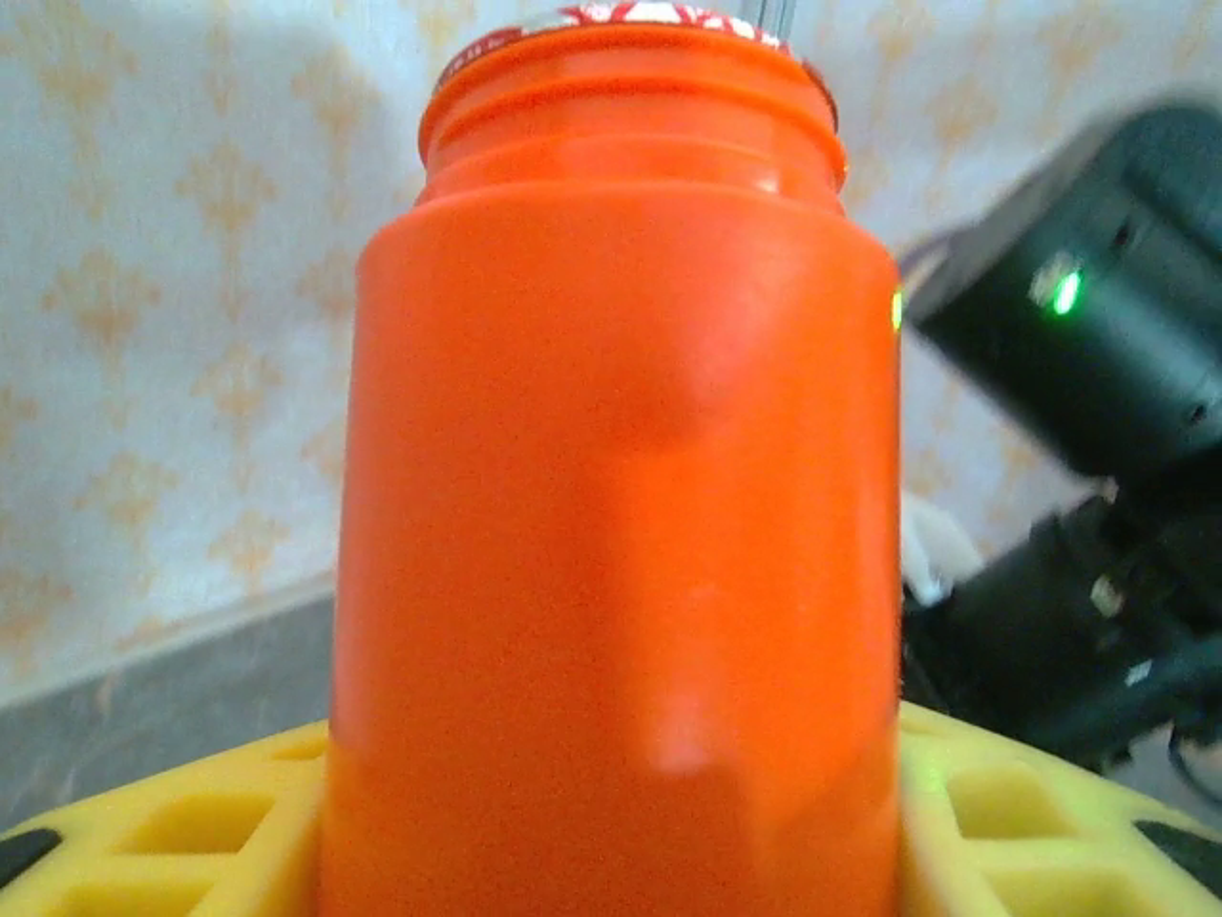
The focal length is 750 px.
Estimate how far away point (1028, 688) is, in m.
0.191
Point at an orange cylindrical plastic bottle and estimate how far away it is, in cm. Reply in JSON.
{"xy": [617, 625], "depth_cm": 5.3}
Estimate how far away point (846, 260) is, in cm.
6.0
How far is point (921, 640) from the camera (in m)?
0.208
